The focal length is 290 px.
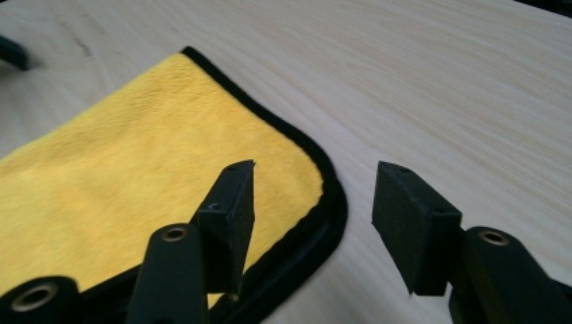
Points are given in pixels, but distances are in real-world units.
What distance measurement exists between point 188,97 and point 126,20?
0.178 meters

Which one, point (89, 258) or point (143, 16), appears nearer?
point (89, 258)

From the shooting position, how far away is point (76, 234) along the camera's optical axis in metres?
0.168

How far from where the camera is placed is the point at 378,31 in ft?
0.898

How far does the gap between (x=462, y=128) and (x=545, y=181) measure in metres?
0.055

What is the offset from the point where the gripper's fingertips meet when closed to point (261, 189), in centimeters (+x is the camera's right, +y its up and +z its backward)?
(-2.4, -1.0, -6.7)

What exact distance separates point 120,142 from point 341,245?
0.162m

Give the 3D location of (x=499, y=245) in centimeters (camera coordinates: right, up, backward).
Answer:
(4.7, -1.8, -6.4)

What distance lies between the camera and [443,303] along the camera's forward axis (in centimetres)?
13.9

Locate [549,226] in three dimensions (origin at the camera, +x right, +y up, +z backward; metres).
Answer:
(0.143, -0.035, -0.158)

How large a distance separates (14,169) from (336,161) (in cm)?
21.6

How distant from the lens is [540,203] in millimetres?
166

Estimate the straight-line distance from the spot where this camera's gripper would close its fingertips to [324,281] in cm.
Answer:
6.8

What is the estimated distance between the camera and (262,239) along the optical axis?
16.2cm

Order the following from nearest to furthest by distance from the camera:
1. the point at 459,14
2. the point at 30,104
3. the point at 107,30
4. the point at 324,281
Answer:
the point at 324,281 → the point at 30,104 → the point at 459,14 → the point at 107,30

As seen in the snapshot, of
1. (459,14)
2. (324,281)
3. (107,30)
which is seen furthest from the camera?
(107,30)

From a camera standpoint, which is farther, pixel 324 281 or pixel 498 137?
pixel 498 137

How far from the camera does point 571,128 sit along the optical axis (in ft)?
0.637

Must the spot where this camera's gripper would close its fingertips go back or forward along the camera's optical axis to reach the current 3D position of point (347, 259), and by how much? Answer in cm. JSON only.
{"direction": "forward", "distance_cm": 4.4}

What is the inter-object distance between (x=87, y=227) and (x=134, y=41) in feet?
0.674

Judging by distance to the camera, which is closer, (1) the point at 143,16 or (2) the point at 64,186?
(2) the point at 64,186

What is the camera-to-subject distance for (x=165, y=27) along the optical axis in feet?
0.996

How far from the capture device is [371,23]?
0.282m

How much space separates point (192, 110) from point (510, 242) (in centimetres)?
19.9

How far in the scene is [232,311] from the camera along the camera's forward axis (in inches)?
5.47

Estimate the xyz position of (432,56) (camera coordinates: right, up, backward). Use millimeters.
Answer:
(125, 90, -247)

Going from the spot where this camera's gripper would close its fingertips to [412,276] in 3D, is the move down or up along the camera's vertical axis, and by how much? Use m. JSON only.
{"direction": "down", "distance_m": 0.024}
